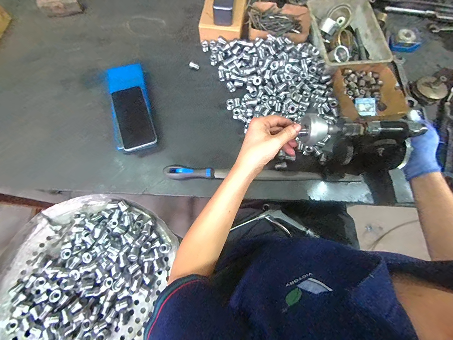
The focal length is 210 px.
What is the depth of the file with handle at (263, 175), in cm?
47.7
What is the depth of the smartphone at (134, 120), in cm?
49.3
